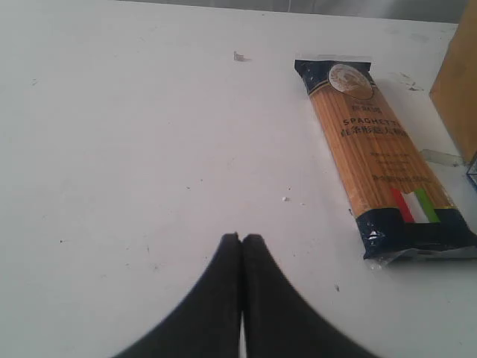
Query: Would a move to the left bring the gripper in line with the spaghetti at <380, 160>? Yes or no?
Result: no
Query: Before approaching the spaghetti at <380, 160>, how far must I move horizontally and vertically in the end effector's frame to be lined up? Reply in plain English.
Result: In the end effector's frame, pointing the fingers straight at the spaghetti at <380, 160> calls for a shift of 13.6 centimetres to the right and 5.1 centimetres down.
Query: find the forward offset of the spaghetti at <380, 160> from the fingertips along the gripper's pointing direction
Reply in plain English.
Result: Along the gripper's pointing direction, the spaghetti at <380, 160> lies ahead of the fingertips by 23.3 centimetres.
